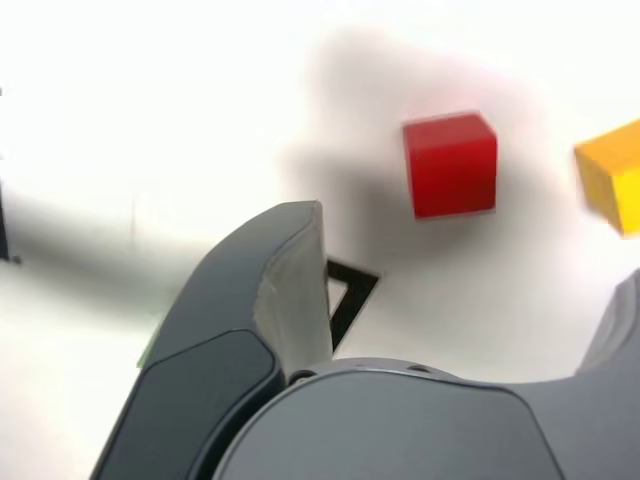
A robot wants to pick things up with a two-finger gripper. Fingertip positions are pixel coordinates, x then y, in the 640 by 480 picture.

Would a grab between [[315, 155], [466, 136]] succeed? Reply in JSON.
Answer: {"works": false, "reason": "finger_hits_object"}

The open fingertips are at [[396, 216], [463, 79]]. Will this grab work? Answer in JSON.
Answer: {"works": true}

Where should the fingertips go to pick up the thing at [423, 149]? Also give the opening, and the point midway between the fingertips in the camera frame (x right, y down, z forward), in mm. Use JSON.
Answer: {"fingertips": [[385, 166], [503, 150]], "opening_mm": 62, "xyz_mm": [68, -44, 210]}

